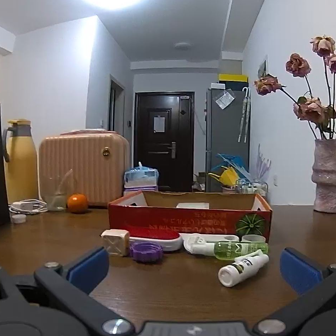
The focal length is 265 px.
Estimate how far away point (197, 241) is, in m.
0.46
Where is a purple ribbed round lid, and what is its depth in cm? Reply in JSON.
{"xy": [145, 251], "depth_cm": 40.8}
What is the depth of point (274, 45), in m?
2.02
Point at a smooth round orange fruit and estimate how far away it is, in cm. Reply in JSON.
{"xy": [77, 203], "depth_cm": 72.1}
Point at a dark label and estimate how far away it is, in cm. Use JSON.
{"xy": [241, 268], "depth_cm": 34.1}
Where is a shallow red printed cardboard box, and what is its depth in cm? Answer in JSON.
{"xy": [191, 218], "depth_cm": 50.7}
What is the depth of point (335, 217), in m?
0.72
